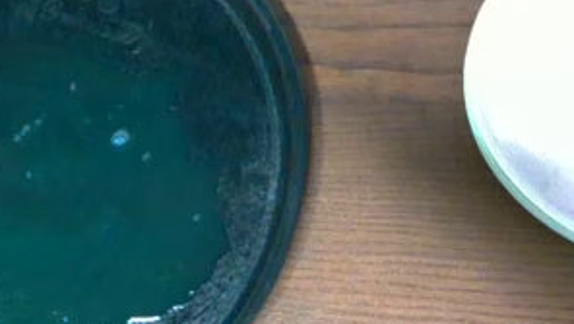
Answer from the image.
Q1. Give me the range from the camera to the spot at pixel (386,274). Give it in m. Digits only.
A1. 0.339

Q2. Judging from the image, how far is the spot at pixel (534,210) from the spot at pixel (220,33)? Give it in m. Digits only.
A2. 0.196

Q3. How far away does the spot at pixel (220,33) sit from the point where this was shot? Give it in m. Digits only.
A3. 0.382

